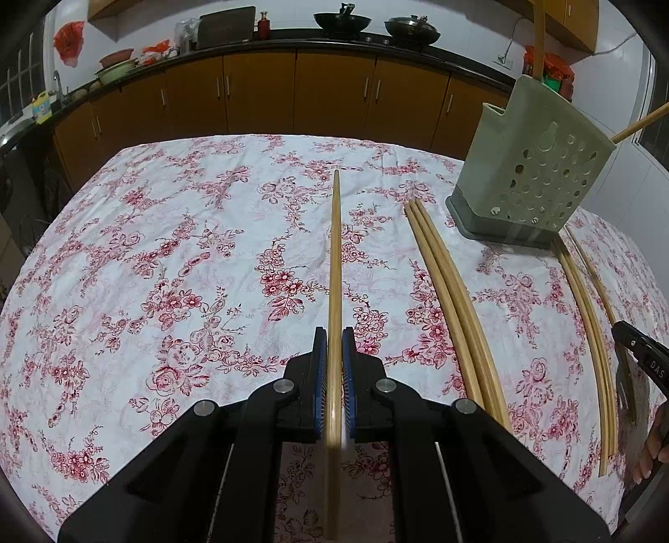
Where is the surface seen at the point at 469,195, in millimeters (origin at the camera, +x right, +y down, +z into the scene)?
(115, -64, 190)

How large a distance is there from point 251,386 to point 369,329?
0.070 meters

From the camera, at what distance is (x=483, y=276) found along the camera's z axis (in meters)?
0.173

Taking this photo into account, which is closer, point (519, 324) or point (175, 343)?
point (175, 343)

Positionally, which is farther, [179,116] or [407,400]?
[179,116]

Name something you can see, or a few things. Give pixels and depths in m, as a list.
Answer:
- pale green perforated utensil holder [530, 175]: 0.146 m
- long wooden chopstick [334, 251]: 0.168 m
- round table [167, 251]: 0.160 m

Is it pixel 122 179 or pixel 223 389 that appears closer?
pixel 223 389

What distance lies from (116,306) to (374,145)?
1.037 ft

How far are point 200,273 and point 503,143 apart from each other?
0.225 meters

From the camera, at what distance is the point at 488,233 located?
198 millimetres

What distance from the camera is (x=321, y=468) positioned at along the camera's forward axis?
0.300ft

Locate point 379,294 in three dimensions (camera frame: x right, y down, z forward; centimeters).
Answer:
(2.8, 1.4, 15.5)

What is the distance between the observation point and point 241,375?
11.5 centimetres

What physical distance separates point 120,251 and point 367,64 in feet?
4.246

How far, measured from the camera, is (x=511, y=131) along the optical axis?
0.125 m

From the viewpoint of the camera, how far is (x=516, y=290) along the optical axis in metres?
0.167

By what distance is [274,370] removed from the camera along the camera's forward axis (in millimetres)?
119

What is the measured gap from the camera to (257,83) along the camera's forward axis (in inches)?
39.86
